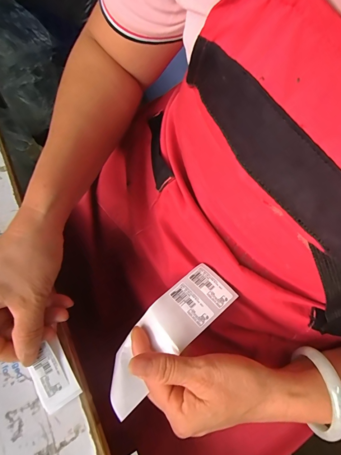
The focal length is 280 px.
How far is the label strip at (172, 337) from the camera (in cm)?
25.9
